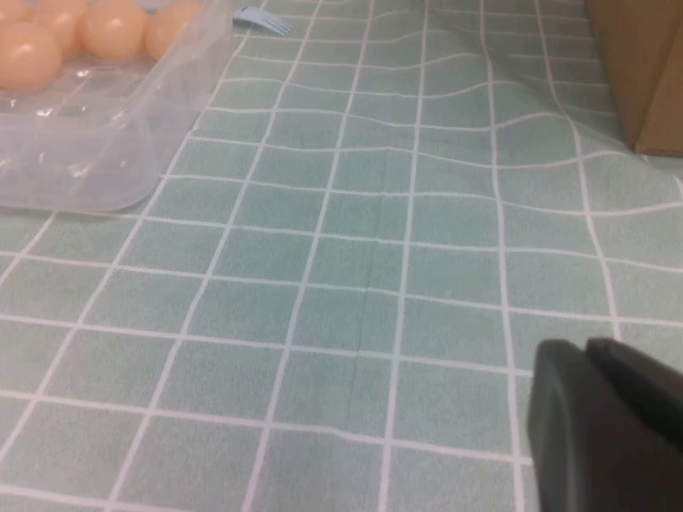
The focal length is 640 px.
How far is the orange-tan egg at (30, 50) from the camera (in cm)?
42.7
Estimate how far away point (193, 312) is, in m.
0.295
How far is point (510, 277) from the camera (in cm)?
30.4
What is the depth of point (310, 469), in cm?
23.3
